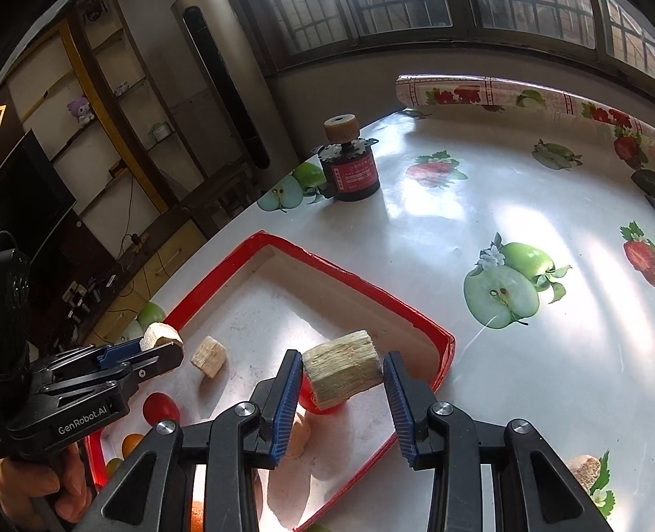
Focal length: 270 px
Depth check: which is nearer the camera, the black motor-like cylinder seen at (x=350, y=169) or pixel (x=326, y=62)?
the black motor-like cylinder seen at (x=350, y=169)
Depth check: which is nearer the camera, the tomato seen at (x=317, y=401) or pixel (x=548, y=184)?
the tomato seen at (x=317, y=401)
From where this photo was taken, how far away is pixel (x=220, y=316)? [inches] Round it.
9 inches
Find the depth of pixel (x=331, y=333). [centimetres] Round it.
19 centimetres
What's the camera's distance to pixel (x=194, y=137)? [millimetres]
1590 millimetres
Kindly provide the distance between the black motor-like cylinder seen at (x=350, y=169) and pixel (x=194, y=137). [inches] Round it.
72 inches
